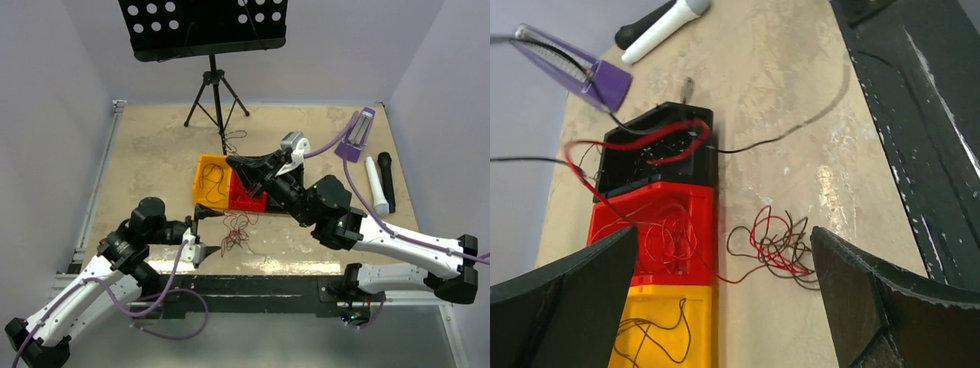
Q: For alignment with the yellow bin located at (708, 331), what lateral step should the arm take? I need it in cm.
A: 2.6 cm to the left.
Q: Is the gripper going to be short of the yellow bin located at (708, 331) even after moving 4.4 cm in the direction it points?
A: No.
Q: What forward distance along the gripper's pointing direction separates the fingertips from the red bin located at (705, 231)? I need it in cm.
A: 12.0 cm.
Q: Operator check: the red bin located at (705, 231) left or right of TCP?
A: Left.
